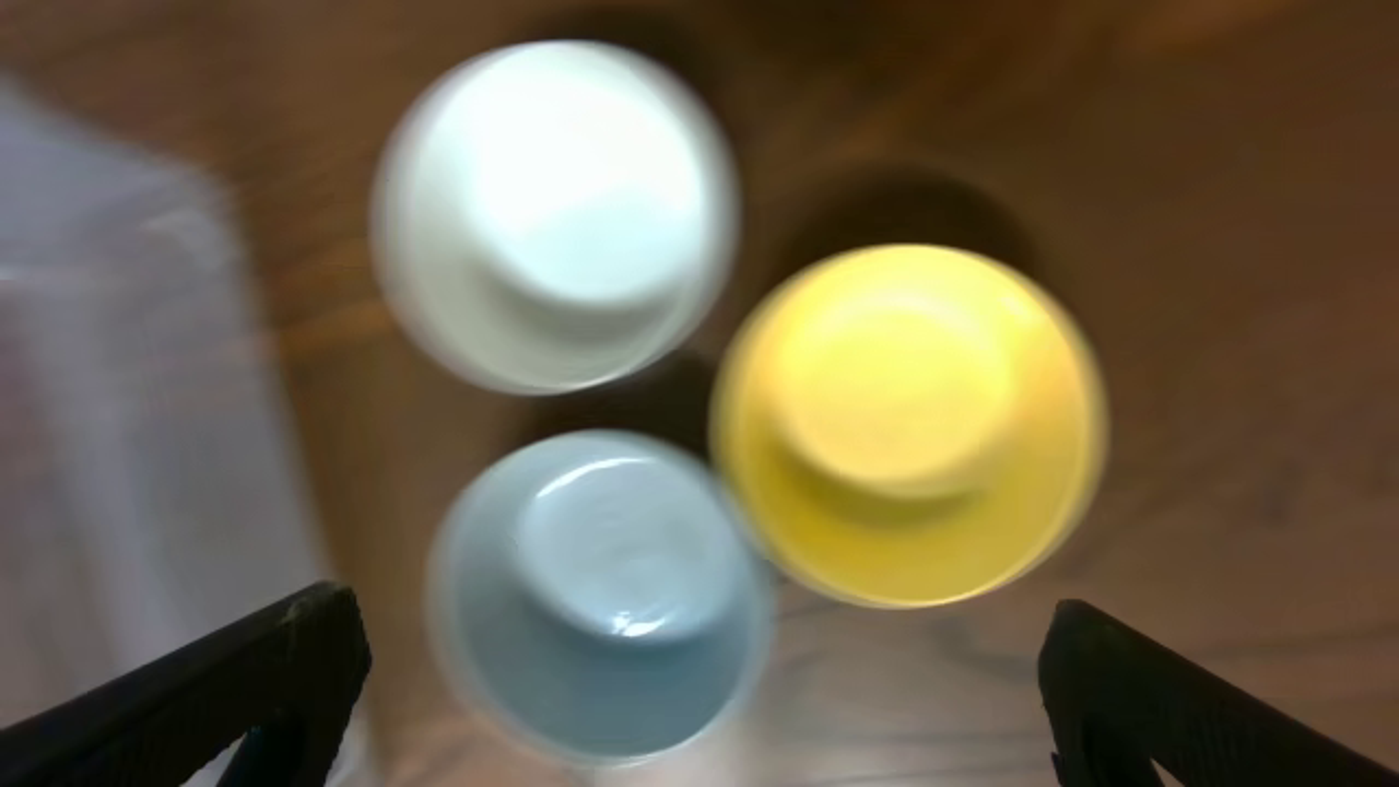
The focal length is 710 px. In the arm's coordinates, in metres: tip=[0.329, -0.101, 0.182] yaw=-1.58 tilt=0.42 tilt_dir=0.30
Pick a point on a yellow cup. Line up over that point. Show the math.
Yellow cup: pixel (910, 423)
Where the gripper would land: (754, 475)
Error right in the picture ≈ 0.058 m
Error up in the picture ≈ 0.017 m
Picture right, in the arm's axes = (cos(yaw), sin(yaw)) = (cos(-1.58), sin(-1.58)) = (-0.009, -1.000)
Picture up, in the arm's axes = (-sin(yaw), cos(yaw)) = (1.000, -0.009)
Move = error right * picture right + error up * picture up = 0.058 * (-0.009, -1.000) + 0.017 * (1.000, -0.009) = (0.016, -0.058) m
Goal = tip + move = (0.329, -0.101) + (0.016, -0.058) = (0.345, -0.159) m
Distance to move = sqrt(0.016^2 + (-0.058)^2) = 0.060 m
Already lined up (within 0.02 m)? 0.060 >= 0.02, so no
